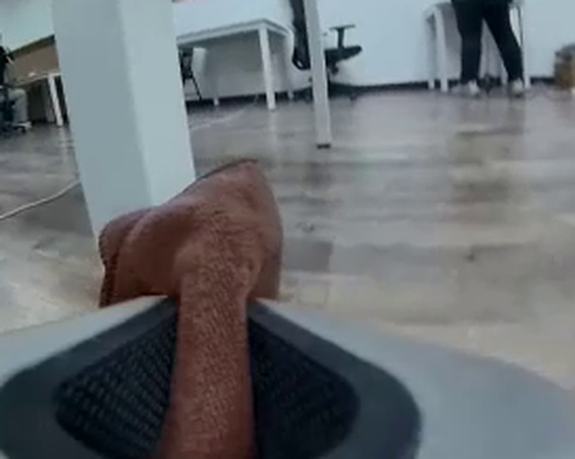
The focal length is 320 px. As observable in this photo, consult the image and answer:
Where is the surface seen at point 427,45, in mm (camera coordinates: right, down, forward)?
(1419, -1660, 2659)

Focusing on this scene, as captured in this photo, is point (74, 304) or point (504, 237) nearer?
point (74, 304)

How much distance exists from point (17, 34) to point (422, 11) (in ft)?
18.705

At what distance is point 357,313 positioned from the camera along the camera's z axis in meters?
0.425

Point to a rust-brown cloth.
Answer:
(206,233)

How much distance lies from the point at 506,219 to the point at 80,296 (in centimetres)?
76.1

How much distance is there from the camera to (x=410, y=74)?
9.289ft

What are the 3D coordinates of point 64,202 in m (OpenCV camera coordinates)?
(-0.646, -0.050, 0.784)

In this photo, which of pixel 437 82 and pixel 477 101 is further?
pixel 437 82

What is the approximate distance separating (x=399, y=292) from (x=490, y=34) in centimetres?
329.7

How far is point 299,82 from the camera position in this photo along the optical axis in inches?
119.72

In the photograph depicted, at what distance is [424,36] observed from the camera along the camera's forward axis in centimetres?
262.3

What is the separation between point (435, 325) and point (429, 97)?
93.55 inches

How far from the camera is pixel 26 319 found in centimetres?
37.6

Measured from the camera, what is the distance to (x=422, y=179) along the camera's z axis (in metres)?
0.811

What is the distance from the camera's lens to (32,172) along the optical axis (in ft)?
3.601

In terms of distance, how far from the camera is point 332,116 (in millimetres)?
1846

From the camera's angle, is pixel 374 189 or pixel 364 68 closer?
pixel 374 189
